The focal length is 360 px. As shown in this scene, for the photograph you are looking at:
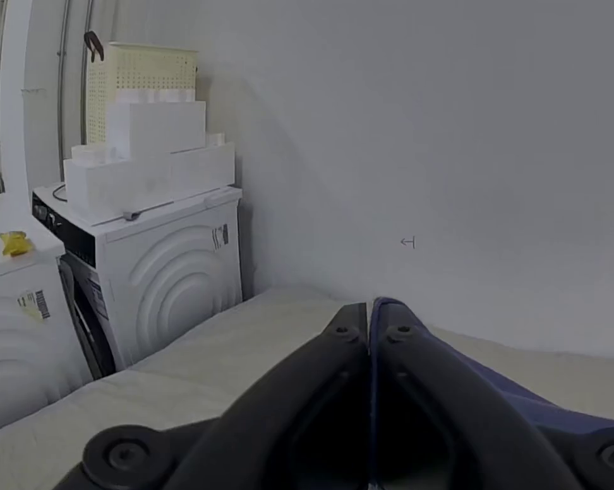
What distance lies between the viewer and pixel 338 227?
1213 millimetres

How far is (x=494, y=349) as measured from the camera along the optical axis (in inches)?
38.43

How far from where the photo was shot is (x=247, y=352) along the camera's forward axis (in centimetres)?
96.6

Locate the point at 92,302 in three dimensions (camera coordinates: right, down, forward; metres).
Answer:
(-0.612, 0.195, 0.931)

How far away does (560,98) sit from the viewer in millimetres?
705

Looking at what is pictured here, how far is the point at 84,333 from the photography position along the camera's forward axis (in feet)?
2.97

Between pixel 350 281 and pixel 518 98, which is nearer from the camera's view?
pixel 518 98

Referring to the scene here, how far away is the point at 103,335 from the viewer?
961 millimetres

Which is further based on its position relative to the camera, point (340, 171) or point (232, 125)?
point (232, 125)

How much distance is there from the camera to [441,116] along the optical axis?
903 millimetres

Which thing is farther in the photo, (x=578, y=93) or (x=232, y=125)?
(x=232, y=125)

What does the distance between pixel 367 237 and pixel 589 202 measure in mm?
689

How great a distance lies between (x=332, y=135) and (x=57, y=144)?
4.168 ft

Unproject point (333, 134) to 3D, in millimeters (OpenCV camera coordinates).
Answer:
(83, -353, 1109)

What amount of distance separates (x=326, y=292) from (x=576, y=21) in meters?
1.19

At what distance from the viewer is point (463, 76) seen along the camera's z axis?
0.83 meters

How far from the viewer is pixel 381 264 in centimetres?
116.8

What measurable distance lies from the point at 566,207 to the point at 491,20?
1.845ft

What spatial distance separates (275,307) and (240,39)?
98.7 centimetres

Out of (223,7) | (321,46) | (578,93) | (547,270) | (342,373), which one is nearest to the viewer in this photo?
(342,373)

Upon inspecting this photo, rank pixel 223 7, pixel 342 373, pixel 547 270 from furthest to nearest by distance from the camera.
pixel 223 7 > pixel 547 270 > pixel 342 373

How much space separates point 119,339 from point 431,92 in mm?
1136

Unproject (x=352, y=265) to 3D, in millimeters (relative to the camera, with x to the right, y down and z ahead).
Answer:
(154, 73, 1231)
